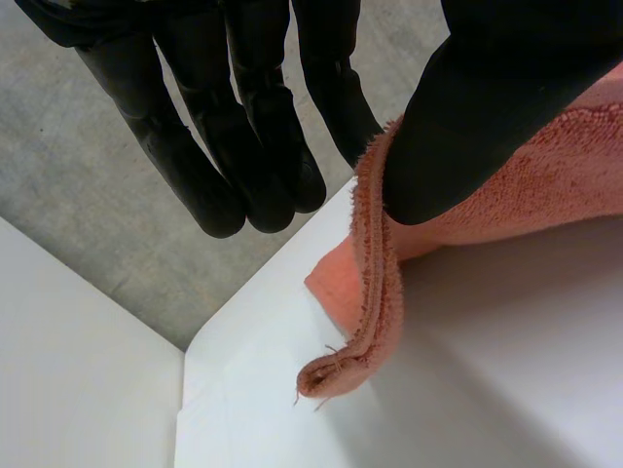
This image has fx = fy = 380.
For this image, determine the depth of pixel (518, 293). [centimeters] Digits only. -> 23.8
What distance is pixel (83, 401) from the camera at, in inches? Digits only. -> 14.1
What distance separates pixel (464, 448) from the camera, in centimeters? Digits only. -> 19.8
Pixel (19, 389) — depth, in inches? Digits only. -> 12.5
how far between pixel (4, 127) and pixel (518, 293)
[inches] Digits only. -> 22.9
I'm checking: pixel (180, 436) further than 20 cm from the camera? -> Yes.
